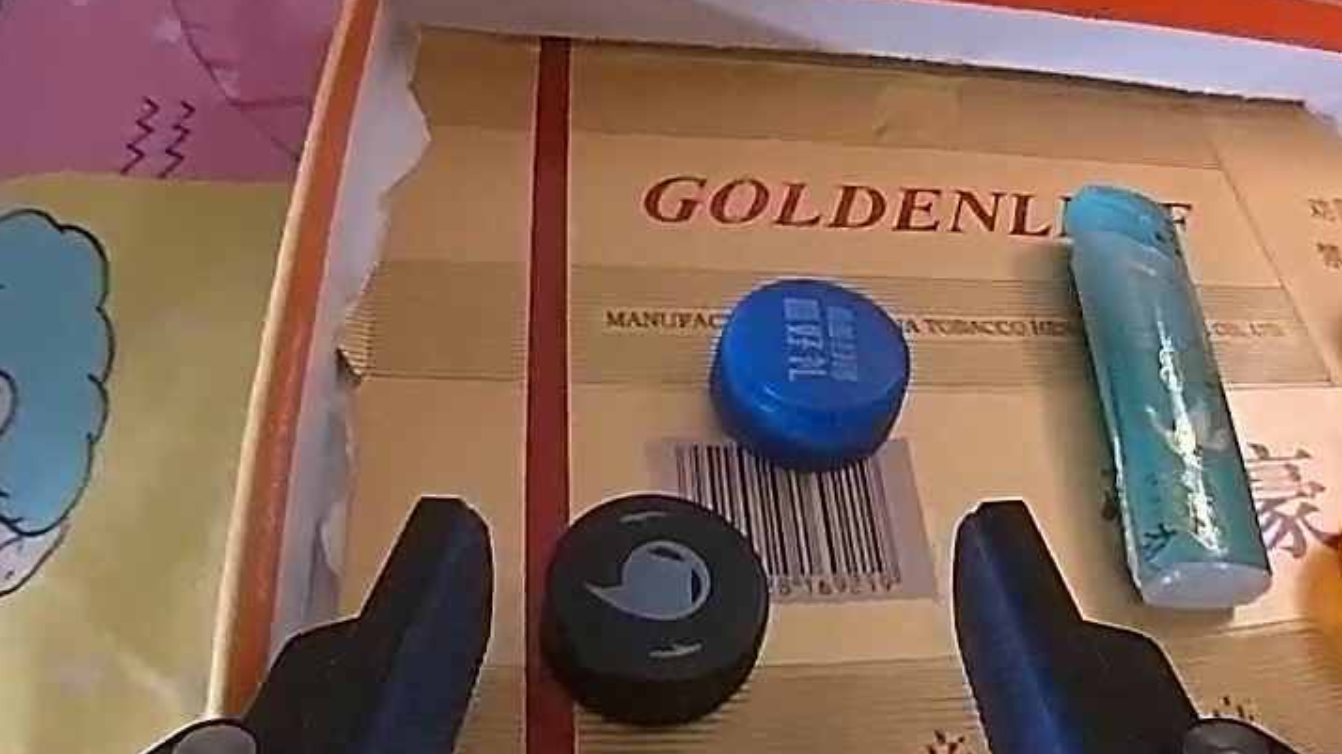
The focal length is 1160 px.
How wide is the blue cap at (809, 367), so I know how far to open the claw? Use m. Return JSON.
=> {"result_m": 0.029}
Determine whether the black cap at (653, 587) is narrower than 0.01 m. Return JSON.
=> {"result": false}
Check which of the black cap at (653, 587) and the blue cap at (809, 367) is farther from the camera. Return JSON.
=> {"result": "blue cap"}
